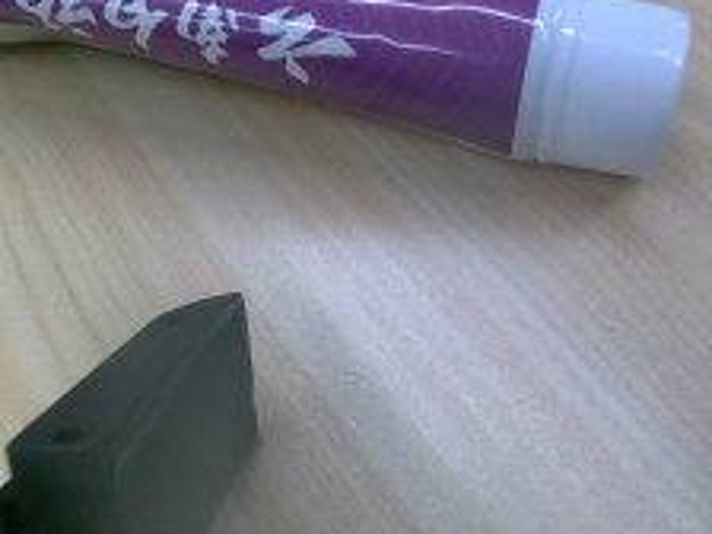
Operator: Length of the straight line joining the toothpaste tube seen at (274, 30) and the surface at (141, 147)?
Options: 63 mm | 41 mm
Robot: 41 mm
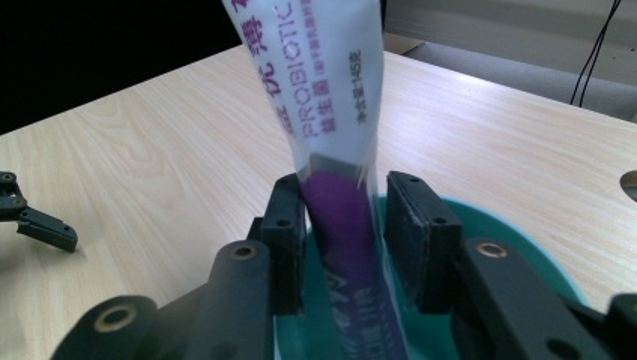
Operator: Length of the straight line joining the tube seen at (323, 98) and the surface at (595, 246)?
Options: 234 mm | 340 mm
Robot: 234 mm
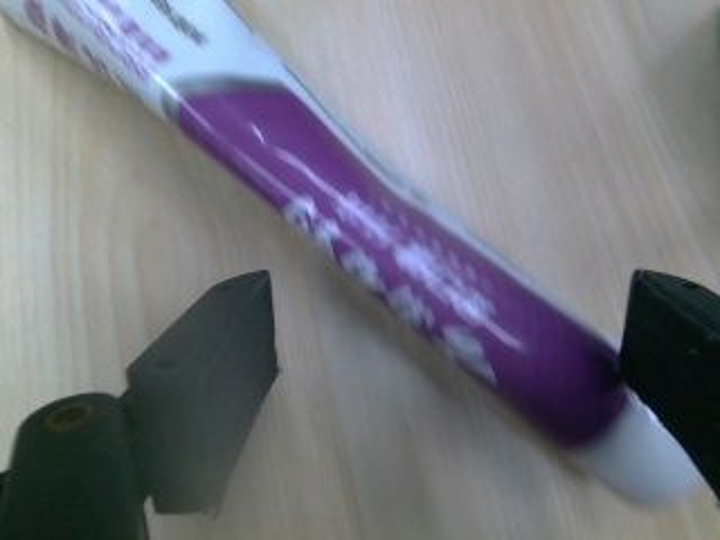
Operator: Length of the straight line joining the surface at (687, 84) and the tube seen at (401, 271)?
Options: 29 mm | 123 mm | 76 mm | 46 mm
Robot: 123 mm
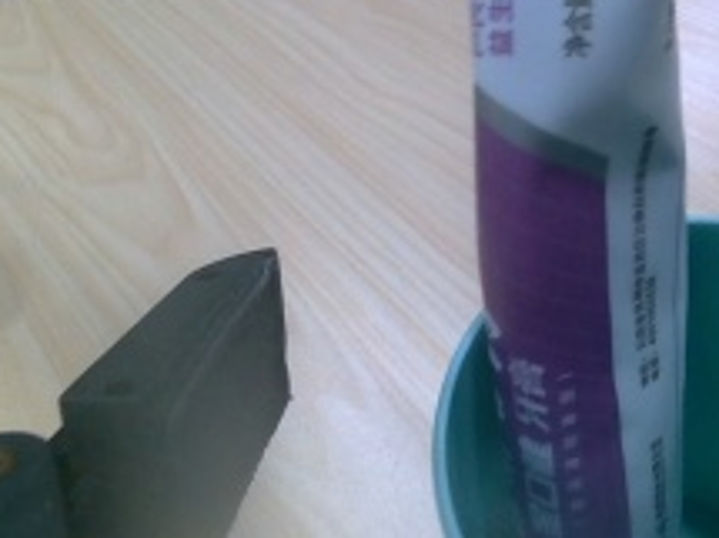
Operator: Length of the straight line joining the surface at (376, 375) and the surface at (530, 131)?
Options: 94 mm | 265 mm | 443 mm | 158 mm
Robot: 158 mm
